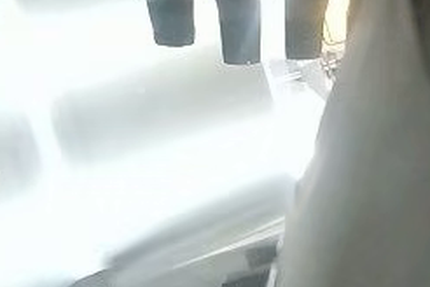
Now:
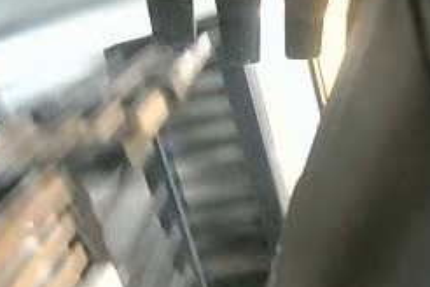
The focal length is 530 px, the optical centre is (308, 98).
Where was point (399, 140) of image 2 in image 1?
on the gripper
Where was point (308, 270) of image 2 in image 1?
on the gripper
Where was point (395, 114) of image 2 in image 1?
on the gripper
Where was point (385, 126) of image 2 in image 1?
on the gripper
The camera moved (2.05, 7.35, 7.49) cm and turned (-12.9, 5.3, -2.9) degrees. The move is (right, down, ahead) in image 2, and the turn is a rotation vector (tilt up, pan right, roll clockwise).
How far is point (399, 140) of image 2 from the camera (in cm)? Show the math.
In image 1: it moves with the camera, so can't triangulate
Estimated depth ≈ 5.1 cm
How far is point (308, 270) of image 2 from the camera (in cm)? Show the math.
In image 1: it moves with the camera, so can't triangulate
Estimated depth ≈ 6.5 cm
